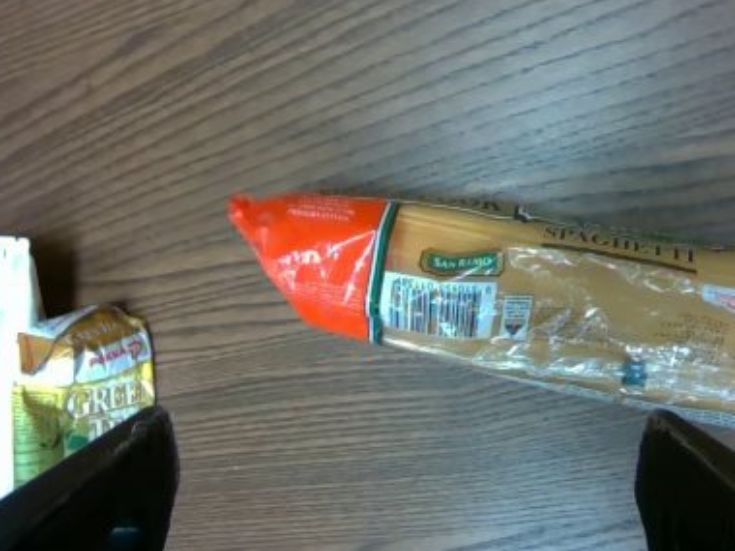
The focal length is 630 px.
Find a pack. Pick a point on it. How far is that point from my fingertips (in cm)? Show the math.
Where the fingertips would meet: pixel (403, 444), depth ≈ 9.5 cm
Pack: pixel (643, 323), depth ≈ 22.8 cm
Forward = object depth - fingertip depth = 22.8 - 9.5 = 13.3 cm
Right of the fingertips ≈ 8.7 cm
Down from the fingertips ≈ 0.5 cm
Total distance = √(forward² + right² + down²) = √(13.3² + 8.7² + 0.5²) = 15.9 cm
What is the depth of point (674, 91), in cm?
26.5
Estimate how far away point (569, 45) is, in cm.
27.5
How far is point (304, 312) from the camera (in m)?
0.259
